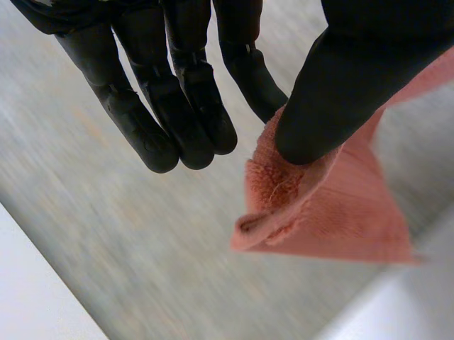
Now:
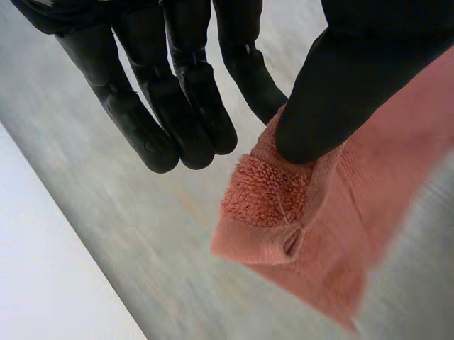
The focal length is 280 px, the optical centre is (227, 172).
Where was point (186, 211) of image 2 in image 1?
[92, 139]
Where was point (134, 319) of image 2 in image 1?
[34, 245]
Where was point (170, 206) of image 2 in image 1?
[75, 133]
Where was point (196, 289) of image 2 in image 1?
[100, 215]
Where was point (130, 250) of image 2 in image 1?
[29, 177]
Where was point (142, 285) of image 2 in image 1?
[42, 212]
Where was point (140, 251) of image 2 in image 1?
[41, 178]
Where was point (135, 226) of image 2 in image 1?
[36, 152]
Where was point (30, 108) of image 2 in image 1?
out of view
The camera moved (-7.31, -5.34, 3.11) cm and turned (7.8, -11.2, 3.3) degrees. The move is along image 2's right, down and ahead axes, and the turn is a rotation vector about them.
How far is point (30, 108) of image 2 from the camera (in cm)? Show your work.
In image 1: out of view, so can't triangulate
Depth ≈ 67.3 cm
